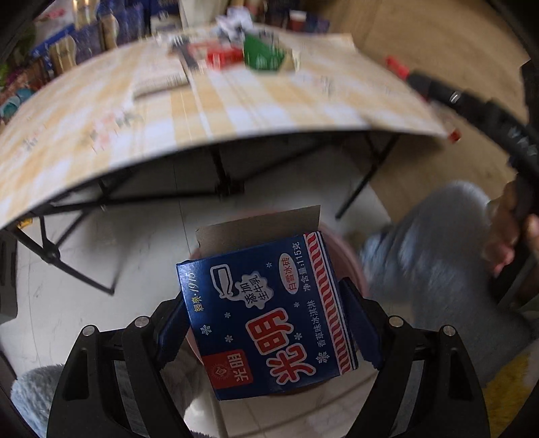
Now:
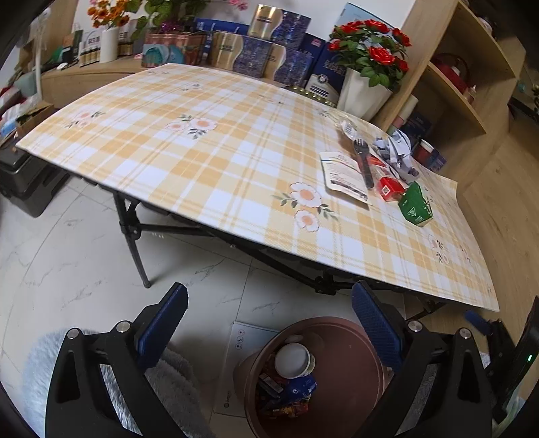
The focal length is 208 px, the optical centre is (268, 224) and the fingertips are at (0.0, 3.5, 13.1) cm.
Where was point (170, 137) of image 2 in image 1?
[15, 165]
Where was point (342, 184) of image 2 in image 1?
[145, 85]
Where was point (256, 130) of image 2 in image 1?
[76, 101]
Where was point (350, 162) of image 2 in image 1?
[169, 63]
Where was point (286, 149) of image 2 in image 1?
[100, 95]
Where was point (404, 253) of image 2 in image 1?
[253, 102]
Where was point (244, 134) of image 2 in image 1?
[65, 113]
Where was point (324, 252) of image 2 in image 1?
[118, 155]
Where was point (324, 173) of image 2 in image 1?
[133, 89]
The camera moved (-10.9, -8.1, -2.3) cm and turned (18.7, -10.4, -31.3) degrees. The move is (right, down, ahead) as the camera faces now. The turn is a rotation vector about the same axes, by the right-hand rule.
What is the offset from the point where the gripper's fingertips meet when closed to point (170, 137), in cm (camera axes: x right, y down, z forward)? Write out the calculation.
In image 1: (15, 165)
Lens distortion: too large to triangulate
Estimated depth ≈ 21.5 cm
Right of the camera ≈ -11.7 cm
Down from the camera ≈ -10.5 cm
From the fingertips = (right, down, depth) − fingertips = (-11.7, -10.5, 21.5) − (0.0, 3.5, 13.1) = (-11.7, -14.0, 8.4) cm
Is that point where the fingertips would close? no
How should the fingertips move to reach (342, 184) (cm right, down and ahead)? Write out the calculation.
In image 1: (145, 85)
Lens distortion: too large to triangulate
Estimated depth ≈ 24.3 cm
Right of the camera ≈ 9.3 cm
Down from the camera ≈ -4.9 cm
From the fingertips = (right, down, depth) − fingertips = (9.3, -4.9, 24.3) − (0.0, 3.5, 13.1) = (9.3, -8.4, 11.2) cm
Is that point where the fingertips would close? no
